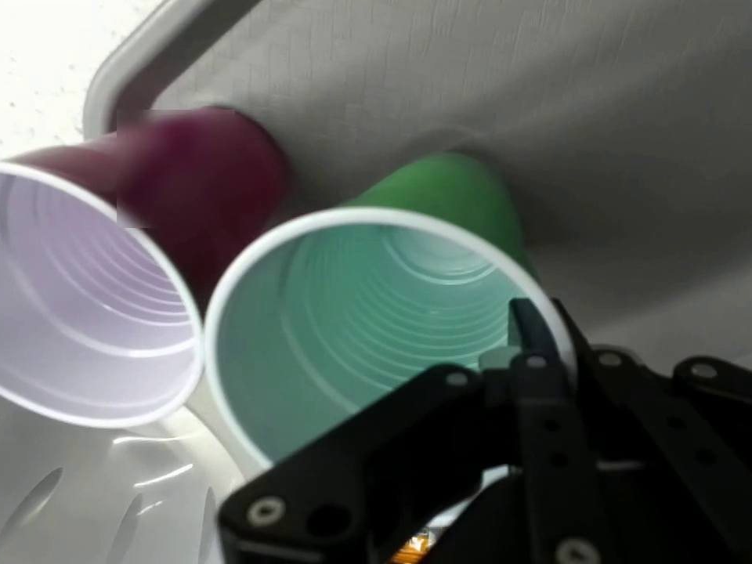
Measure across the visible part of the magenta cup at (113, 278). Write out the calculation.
Real size: about 8.8 cm
Opposite edges: (82, 144), (147, 422)
Apparent size = sqrt((147 - 82)^2 + (422 - 144)^2) = 285 px
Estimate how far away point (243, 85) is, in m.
0.25
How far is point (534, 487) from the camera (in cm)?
8.2
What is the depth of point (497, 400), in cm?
11.9
